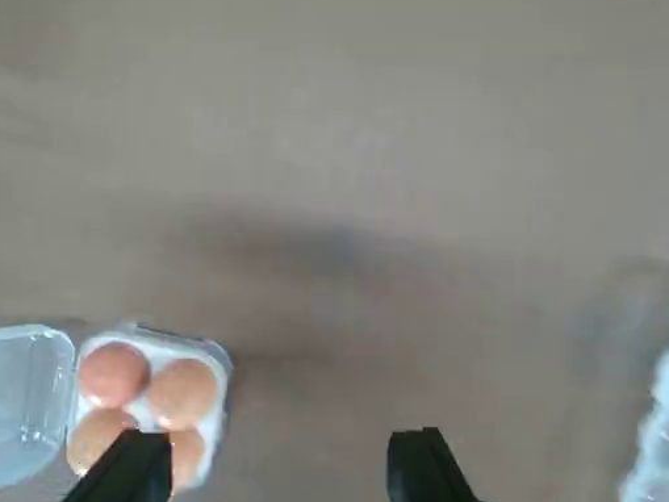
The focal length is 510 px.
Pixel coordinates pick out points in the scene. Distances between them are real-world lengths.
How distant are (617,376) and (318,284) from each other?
0.23 meters

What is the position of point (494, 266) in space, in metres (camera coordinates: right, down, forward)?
(0.113, 0.011, 0.365)

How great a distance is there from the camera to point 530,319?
0.37 meters

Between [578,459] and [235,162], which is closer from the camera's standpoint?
[235,162]

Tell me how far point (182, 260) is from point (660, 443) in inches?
14.46

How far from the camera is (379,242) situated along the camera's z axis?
0.36m

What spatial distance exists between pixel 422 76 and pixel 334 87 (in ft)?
0.19

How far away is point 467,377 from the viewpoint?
0.37 m

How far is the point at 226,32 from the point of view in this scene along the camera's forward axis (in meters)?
0.34

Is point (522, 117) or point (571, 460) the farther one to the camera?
point (571, 460)

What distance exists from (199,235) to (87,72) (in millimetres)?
131

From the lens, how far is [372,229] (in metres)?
0.36

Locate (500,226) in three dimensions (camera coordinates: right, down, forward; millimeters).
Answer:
(115, -17, 361)

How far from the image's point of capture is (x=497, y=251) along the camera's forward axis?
0.36 metres

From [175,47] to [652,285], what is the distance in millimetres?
371

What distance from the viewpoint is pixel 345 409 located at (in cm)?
37.4

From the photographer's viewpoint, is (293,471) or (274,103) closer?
(274,103)

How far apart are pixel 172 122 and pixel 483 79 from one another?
0.21 m

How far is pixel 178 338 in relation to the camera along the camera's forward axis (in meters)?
0.35

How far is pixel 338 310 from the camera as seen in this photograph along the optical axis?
0.36m

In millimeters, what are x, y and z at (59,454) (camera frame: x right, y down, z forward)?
(-211, 156, 371)
